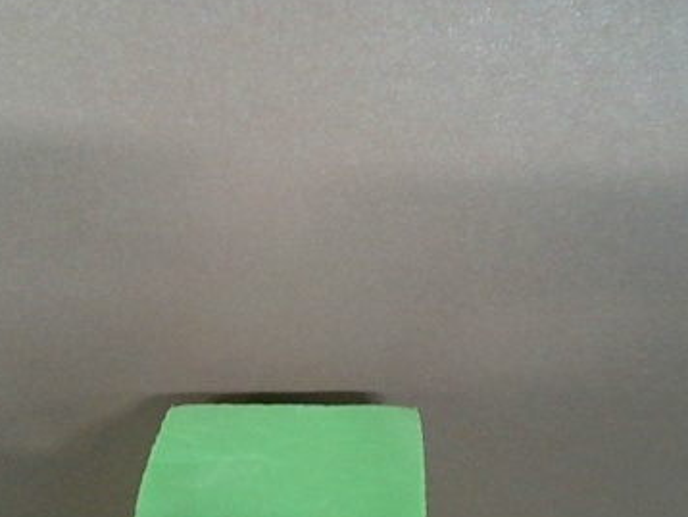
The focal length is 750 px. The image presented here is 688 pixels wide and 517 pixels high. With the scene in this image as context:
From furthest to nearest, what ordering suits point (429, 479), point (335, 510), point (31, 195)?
1. point (429, 479)
2. point (31, 195)
3. point (335, 510)

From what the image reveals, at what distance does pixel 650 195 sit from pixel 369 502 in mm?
105

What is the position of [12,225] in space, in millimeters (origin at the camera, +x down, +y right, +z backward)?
(-7, -76, -169)

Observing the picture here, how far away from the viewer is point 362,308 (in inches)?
7.20

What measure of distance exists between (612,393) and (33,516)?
153mm

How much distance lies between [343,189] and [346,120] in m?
0.016

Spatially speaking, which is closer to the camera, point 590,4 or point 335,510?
point 335,510

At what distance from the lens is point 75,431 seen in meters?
0.180

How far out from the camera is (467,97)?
17.6 centimetres

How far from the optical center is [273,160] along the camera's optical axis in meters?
0.173

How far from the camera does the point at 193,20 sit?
0.543 feet

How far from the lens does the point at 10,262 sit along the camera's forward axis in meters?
0.171

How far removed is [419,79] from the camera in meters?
0.174

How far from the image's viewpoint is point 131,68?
0.166m

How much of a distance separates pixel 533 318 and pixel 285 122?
3.09 inches

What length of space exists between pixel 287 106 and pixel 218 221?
1.21 inches

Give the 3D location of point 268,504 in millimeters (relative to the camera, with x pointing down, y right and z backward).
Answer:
(47, -14, -138)

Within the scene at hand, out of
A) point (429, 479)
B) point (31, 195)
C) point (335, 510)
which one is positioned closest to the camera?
point (335, 510)

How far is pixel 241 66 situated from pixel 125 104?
1.06 inches

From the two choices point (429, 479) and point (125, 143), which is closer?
point (125, 143)

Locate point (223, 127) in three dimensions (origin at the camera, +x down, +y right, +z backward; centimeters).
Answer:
(-2.9, -2.7, -17.1)

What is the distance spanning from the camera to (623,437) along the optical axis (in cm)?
19.9

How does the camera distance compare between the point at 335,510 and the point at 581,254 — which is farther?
the point at 581,254
